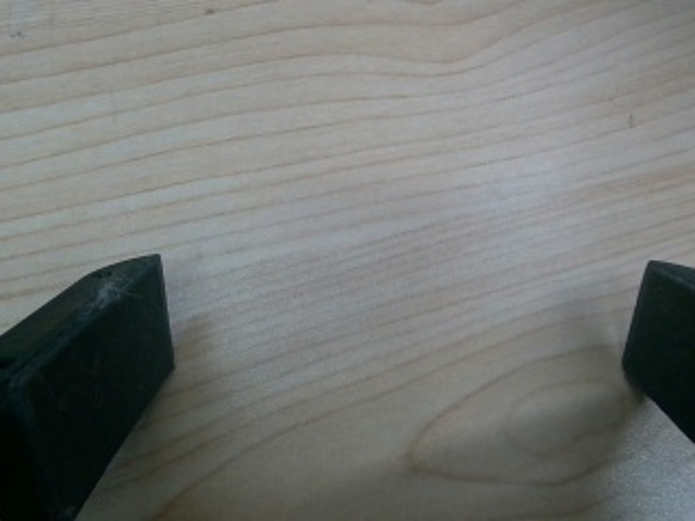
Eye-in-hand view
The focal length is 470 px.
How far away does the point at (376,70) sit from the point where this was shot? Round it. Don't use digits. Answer: thirteen centimetres
Which of the two, the point at (70,465) or the point at (674,70), is further from the camera? Answer: the point at (674,70)
Of the point at (120,437) and the point at (333,33), which is a longer way from the camera? Answer: the point at (333,33)
Let me know the depth of the point at (268,287). Round it. Don't use digits. Answer: ten centimetres
Estimate depth: the point at (383,498). Round it. Don't use digits. Answer: nine centimetres
